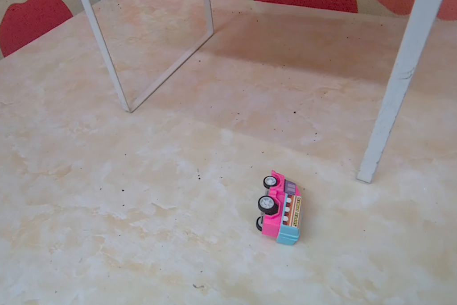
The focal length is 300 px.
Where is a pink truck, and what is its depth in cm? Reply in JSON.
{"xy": [280, 205], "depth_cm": 23.5}
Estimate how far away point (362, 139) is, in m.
0.295
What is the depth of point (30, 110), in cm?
44.3
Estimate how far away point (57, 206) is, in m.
0.313
